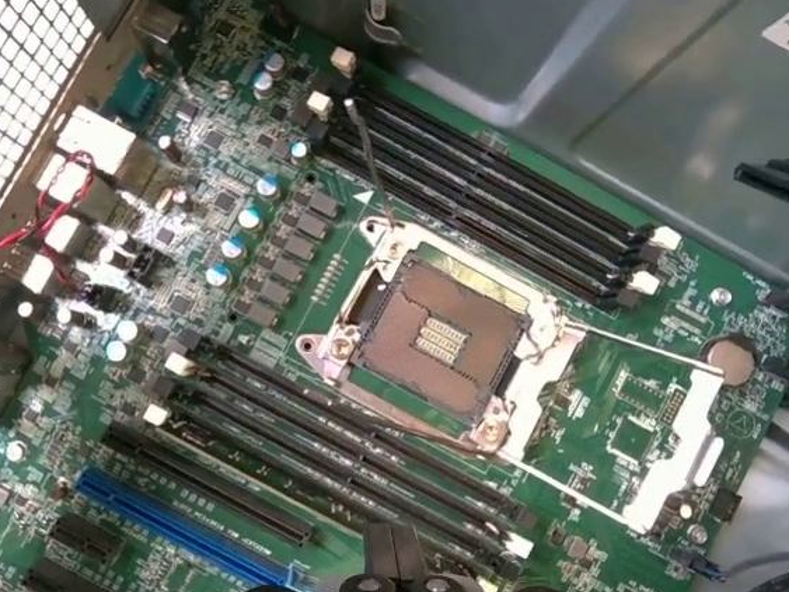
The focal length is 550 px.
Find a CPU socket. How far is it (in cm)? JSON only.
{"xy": [442, 333], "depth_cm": 23.2}
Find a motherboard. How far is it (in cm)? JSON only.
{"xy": [631, 427], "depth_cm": 23.3}
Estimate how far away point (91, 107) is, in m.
0.21
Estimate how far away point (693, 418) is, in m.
0.18
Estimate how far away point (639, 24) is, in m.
0.15
